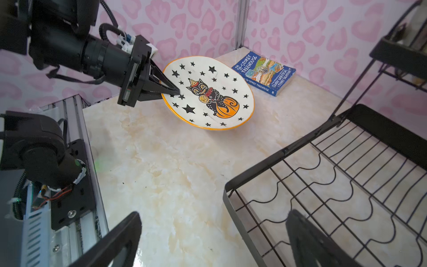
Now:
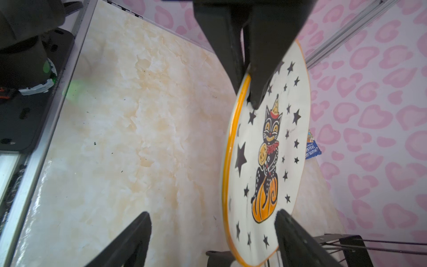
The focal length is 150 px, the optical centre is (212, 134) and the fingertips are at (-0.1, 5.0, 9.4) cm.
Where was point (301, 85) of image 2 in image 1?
[197, 61]
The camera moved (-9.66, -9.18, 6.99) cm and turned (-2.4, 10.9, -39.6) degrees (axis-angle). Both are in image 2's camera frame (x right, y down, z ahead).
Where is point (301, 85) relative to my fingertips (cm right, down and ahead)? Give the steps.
Match in image 1: (197, 61)
Lens distortion: small
Corrected for the turn = (197, 61) rotated by (2.4, -10.9, 39.6) degrees = (223, 51)
Parallax in x = 223 − 301 = -78 px
Pixels from centre = 223 − 212 = 11 px
Depth = (focal length × move right − pixels from centre × move ahead) / parallax = (150 × (-9.66) − 11 × 6.99) / (-78) = (-1449 − 76.89) / (-78) = -1525.89 / (-78) = 19.6 cm
Right of the camera ≈ 11.7 cm
Down from the camera ≈ -5.9 cm
From the fingertips = (right, down, depth) − fingertips = (11.7, -5.9, 19.6) − (-0.1, 5.0, 9.4) = (11.8, -10.9, 10.2) cm
Would closing now pinch that exact spot? no
